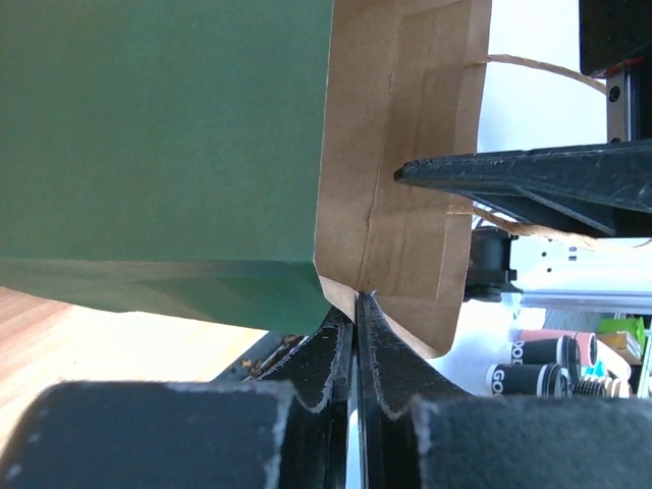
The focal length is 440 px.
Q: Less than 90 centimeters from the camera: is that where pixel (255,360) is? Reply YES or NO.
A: YES.
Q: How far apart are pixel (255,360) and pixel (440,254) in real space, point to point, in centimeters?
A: About 29 centimeters.
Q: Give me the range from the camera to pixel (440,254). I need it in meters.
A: About 0.20 meters.
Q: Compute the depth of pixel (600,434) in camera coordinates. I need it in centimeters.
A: About 3 centimeters.
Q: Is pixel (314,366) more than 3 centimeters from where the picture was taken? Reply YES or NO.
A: YES.
